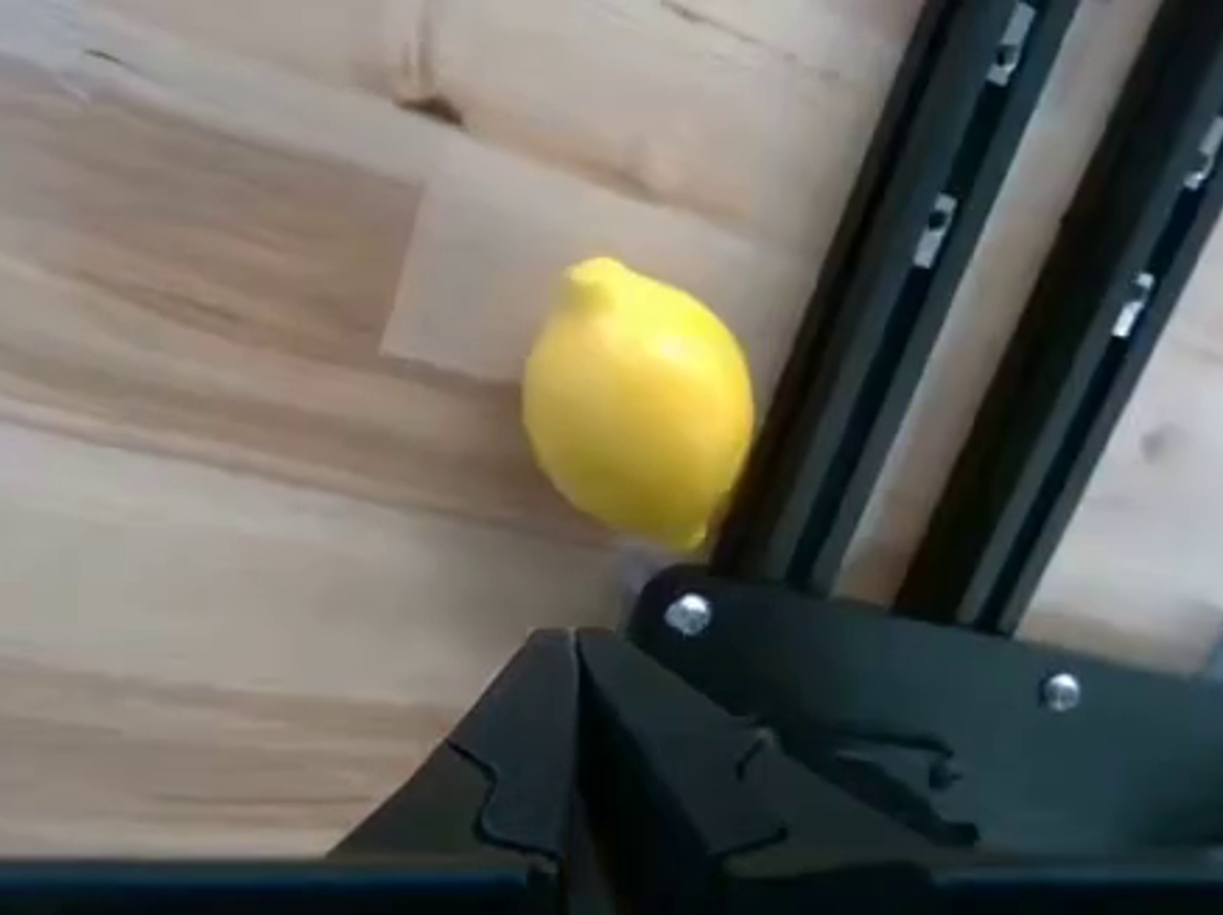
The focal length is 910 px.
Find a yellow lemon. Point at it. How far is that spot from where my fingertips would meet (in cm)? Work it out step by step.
Where the fingertips would meet: at (587, 659), depth ≈ 10.9 cm
Yellow lemon: at (639, 401), depth ≈ 17.5 cm
Forward = object depth - fingertip depth = 17.5 - 10.9 = 6.6 cm
Right of the fingertips ≈ 1.6 cm
Down from the fingertips ≈ -3.8 cm
Distance = sqrt(forward^2 + right^2 + down^2) = sqrt(6.6^2 + 1.6^2 + (-3.8)^2) = 7.8 cm
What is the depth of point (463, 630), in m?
0.23
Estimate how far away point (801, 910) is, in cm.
4.7
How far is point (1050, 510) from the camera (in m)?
0.24
